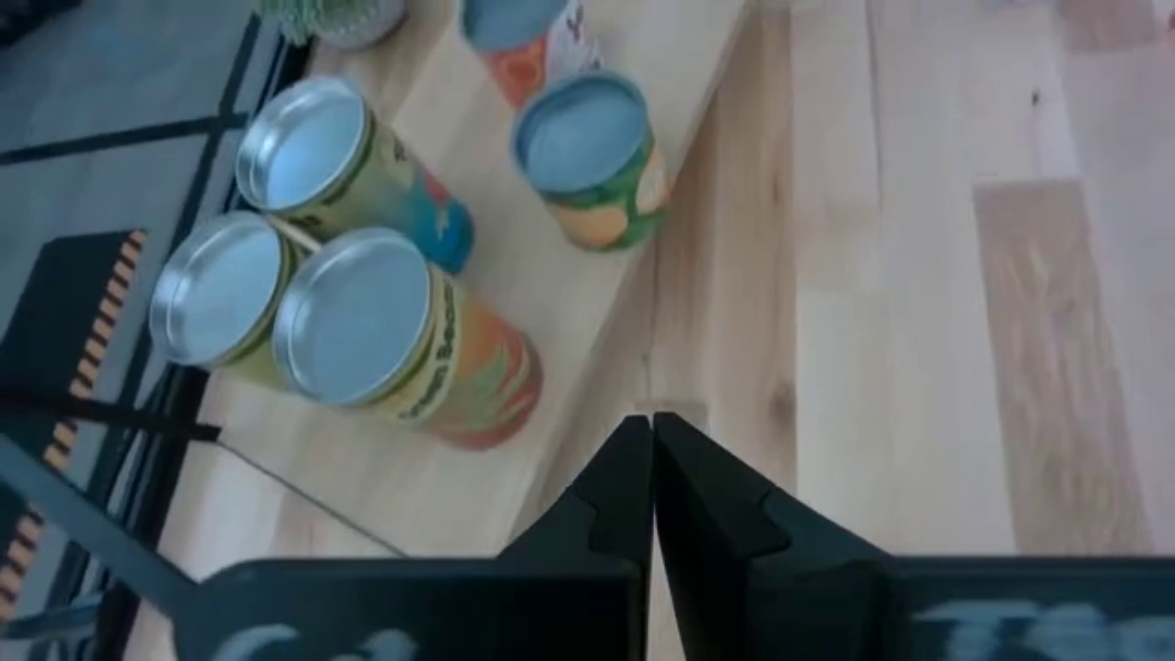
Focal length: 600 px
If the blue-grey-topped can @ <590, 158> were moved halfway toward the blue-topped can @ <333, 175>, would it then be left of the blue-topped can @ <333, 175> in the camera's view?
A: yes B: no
B

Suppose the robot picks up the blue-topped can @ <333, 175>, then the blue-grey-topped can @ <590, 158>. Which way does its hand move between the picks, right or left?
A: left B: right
B

